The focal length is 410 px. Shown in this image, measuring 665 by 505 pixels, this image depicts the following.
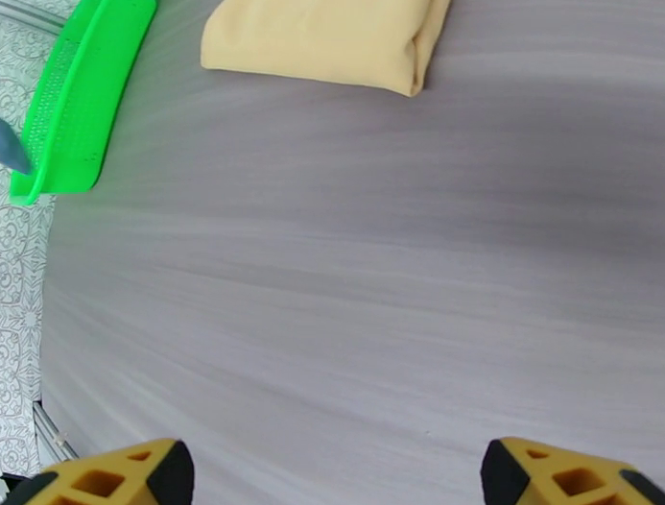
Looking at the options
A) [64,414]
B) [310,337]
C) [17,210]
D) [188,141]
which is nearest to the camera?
[310,337]

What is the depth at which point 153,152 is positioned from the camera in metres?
0.378

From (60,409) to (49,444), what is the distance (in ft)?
0.460

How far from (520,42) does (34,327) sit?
32.97 inches

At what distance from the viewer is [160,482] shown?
71mm

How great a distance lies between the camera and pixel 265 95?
29.5 centimetres

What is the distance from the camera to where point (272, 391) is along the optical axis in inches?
9.95

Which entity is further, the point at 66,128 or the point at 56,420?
the point at 56,420

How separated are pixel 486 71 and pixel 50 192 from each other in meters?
0.481

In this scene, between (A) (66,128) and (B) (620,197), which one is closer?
(B) (620,197)

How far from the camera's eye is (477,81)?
0.205 metres

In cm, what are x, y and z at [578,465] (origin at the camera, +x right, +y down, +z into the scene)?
(5.4, 4.6, 6.6)

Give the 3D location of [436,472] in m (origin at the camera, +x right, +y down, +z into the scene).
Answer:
(0.055, 0.117, 0.187)

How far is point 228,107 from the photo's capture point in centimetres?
31.8

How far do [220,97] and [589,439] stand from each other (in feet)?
1.201

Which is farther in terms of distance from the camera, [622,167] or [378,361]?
[378,361]

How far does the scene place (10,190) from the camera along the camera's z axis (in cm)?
46.8

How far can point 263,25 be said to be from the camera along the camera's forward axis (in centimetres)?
26.4

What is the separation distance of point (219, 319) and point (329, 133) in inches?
6.01

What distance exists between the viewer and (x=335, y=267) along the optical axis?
239 millimetres

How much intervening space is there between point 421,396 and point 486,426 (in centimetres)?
3.9

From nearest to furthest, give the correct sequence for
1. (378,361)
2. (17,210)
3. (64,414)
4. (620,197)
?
1. (620,197)
2. (378,361)
3. (64,414)
4. (17,210)

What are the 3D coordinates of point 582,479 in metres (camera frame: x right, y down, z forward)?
(0.055, 0.050, 0.064)
